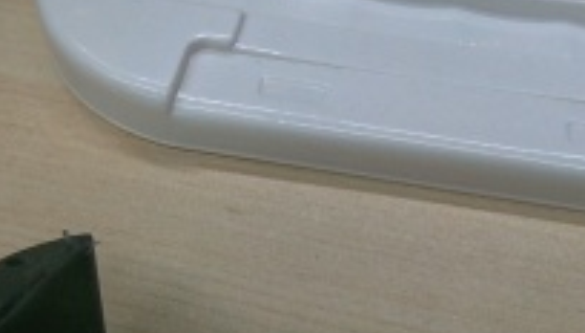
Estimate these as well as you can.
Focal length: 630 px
Input: Point (322, 314) and point (55, 156): which is further from the camera?
Output: Point (55, 156) lies farther out.
Input: What's the z-distance of point (104, 277) from the camera?
Output: Depth: 10.6cm.
Input: Please tell me the depth of point (96, 44) as seen from the camera.
Output: Depth: 11.5cm.
